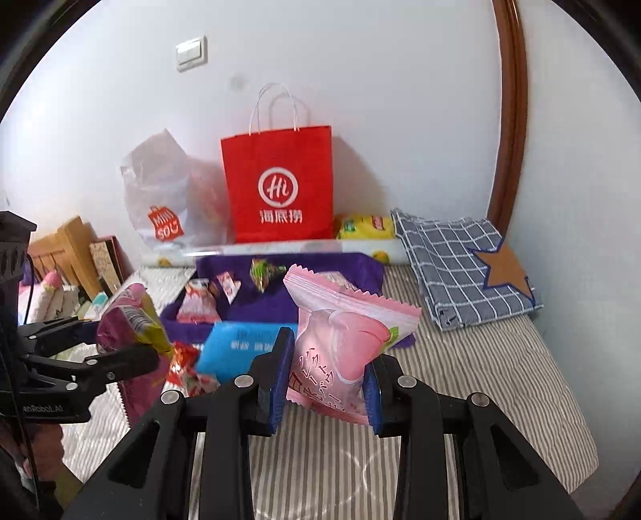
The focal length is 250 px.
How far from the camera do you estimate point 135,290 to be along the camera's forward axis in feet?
0.466

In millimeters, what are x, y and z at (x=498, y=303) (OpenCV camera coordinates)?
(302, 53, 354)

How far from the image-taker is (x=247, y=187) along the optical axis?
47.9cm

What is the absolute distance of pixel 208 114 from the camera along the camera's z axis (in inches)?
18.05

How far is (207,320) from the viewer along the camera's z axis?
348mm

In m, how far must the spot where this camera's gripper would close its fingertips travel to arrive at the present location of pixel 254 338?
0.169

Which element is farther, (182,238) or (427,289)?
(182,238)

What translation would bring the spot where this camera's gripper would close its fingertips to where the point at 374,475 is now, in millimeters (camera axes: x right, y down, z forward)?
(48, 168, 53)

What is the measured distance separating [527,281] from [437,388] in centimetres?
32.4

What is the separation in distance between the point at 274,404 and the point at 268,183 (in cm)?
47.1

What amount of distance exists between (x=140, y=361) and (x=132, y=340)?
0.015 meters

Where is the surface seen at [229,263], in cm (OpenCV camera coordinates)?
(-19.9, -1.9, 48.0)

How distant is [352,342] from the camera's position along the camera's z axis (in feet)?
0.305

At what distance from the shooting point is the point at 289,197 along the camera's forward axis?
1.597 ft

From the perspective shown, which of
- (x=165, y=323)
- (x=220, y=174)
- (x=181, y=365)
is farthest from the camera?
(x=220, y=174)

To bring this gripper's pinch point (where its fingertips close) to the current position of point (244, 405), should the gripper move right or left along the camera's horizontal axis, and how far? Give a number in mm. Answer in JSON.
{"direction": "left", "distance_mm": 27}

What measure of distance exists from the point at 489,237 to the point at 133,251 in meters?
1.108

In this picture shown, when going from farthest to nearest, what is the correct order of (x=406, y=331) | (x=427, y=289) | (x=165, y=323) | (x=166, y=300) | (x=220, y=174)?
(x=220, y=174) > (x=166, y=300) > (x=427, y=289) > (x=165, y=323) > (x=406, y=331)

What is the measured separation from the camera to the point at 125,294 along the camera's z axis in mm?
139

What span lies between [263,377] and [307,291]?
0.123 feet

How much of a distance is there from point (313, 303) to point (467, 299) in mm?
365

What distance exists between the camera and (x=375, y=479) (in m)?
0.178

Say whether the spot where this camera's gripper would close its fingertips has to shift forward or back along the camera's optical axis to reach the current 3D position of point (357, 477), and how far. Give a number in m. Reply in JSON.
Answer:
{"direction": "forward", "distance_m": 0.052}

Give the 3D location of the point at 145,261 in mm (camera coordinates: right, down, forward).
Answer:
(-456, -27, 502)

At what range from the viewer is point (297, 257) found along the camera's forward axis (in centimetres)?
48.3

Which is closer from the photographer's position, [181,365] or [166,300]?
[181,365]

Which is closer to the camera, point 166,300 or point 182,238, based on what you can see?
point 166,300
